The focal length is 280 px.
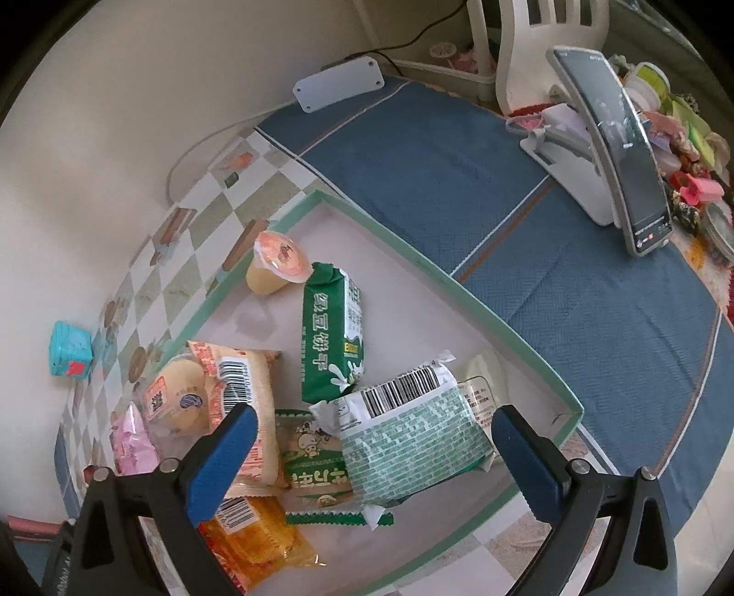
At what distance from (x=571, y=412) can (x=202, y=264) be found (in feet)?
1.089

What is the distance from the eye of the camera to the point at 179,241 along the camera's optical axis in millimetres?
285

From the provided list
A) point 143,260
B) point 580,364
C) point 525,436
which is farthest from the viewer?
point 143,260

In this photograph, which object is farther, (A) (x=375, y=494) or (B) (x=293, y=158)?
(B) (x=293, y=158)

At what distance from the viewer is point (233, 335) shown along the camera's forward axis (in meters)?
0.209

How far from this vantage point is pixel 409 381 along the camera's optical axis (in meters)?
0.117

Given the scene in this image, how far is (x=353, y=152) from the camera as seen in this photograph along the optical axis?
0.240m

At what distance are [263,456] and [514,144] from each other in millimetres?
307

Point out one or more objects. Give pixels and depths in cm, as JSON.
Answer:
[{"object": "white adapter", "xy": [339, 85], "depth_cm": 26.8}, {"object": "blue cloth", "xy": [458, 174], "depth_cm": 19.9}, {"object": "green-patterned pack", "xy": [413, 440], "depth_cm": 10.8}, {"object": "dark green biscuit pack", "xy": [330, 334], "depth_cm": 13.7}, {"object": "stand", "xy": [569, 177], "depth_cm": 17.0}]

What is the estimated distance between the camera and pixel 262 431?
13.4 centimetres

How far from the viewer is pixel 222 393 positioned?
0.132 meters

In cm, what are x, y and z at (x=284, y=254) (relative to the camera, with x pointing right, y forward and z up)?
(-6.2, 18.9, 4.9)

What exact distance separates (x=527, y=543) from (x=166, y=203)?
1.837 feet

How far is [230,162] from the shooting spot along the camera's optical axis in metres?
0.299

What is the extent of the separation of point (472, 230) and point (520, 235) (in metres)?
0.035

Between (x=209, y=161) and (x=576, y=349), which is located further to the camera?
(x=209, y=161)

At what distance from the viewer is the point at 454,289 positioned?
147 mm

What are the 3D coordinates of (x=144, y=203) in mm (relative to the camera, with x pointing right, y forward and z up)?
(-345, 294, 181)
